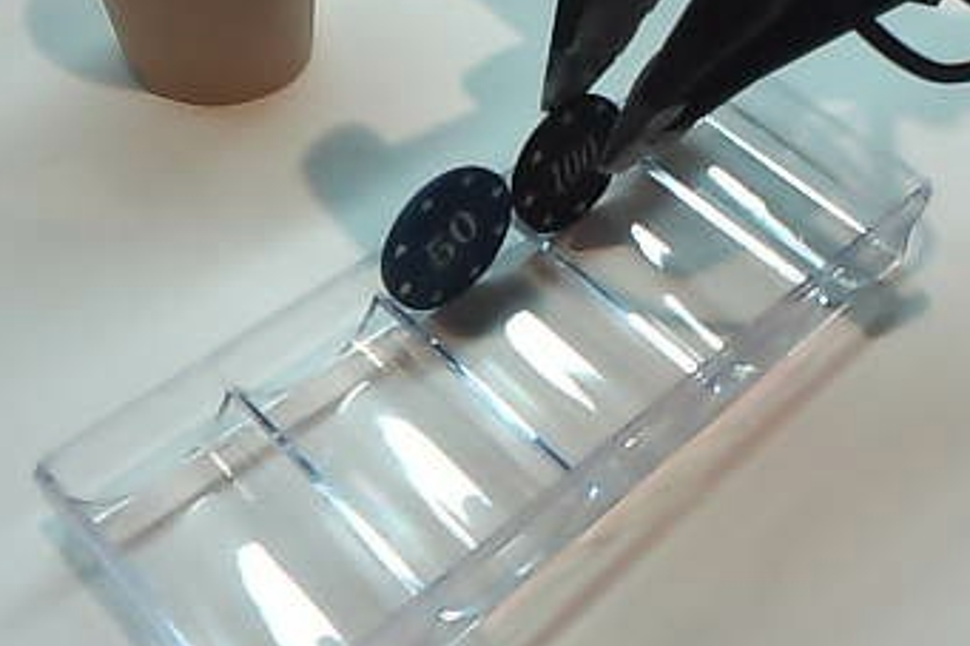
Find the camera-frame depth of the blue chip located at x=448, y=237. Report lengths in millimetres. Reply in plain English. Looking through the camera, the blue chip located at x=448, y=237 is about 300 millimeters away.
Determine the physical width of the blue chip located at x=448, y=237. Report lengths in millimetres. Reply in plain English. Edge to edge, the blue chip located at x=448, y=237 spans 36 millimeters.
